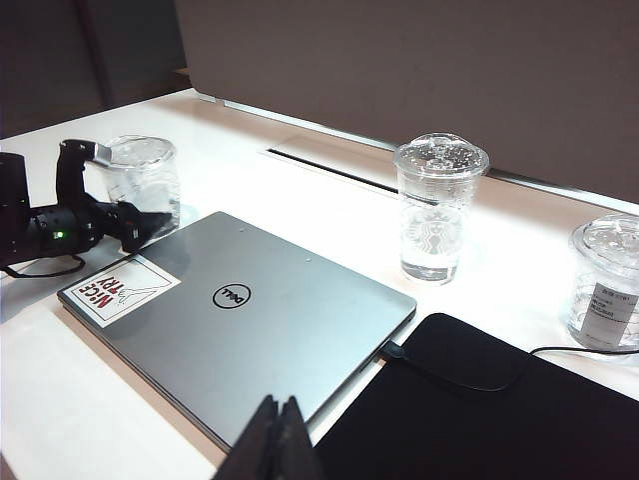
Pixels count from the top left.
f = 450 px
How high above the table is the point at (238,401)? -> around 0.015 meters
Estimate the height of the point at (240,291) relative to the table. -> around 0.015 meters
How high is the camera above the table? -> around 0.329 meters
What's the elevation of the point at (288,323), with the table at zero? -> around 0.016 meters
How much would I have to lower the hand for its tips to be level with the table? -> around 0.247 meters
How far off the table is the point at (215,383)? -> around 0.015 meters
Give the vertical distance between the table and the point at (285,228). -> around 0.000 meters
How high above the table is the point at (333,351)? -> around 0.016 meters
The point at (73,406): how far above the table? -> around 0.000 meters
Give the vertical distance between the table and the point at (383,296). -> around 0.017 meters
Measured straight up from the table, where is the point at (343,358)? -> around 0.016 meters
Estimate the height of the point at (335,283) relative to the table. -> around 0.017 meters
